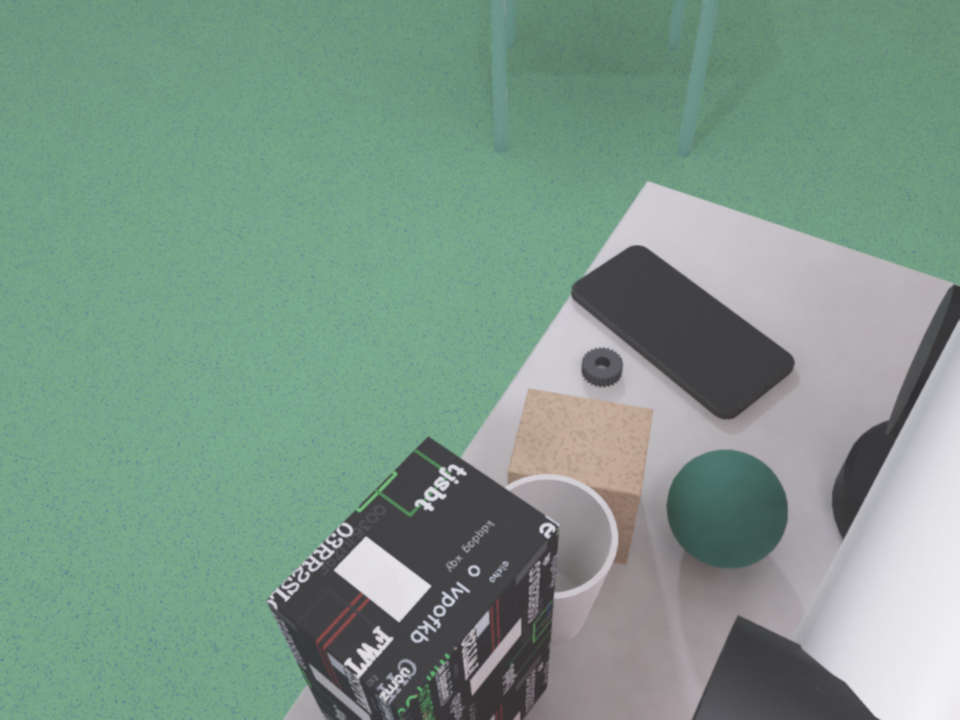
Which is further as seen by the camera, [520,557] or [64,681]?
[64,681]

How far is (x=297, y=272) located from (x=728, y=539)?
4.505ft

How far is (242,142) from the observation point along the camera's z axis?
2.01 m

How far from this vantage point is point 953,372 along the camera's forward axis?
11.77 inches

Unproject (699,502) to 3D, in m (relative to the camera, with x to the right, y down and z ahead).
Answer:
(0.118, 0.077, 0.506)

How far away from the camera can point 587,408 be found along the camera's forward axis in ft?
1.70

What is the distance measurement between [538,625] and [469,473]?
8.8 centimetres

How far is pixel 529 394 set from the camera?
0.53 meters

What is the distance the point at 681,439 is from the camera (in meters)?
0.60

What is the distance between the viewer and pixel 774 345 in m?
0.64

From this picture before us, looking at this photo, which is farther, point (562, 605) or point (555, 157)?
point (555, 157)

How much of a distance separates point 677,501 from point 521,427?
0.315 ft

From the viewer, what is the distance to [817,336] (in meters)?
0.65

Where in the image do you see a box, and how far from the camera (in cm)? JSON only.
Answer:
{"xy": [426, 600], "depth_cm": 34.3}

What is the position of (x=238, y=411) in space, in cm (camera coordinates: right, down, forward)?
(-40.3, 8.6, 156.7)

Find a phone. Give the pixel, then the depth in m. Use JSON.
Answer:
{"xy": [683, 331], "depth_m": 0.646}

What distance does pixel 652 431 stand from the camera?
605 mm

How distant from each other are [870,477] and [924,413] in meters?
0.26

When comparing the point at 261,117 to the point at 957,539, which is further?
the point at 261,117
